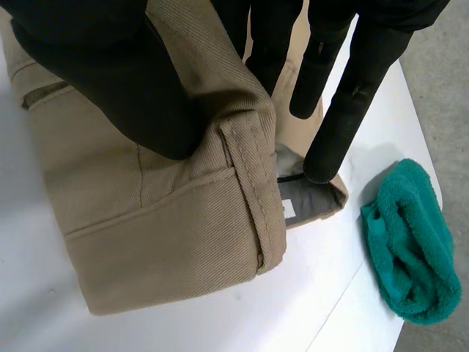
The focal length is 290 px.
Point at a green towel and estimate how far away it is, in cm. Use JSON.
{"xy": [410, 257], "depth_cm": 34.1}
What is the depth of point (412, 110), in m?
0.625
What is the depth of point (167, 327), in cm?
17.9
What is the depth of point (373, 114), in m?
0.455
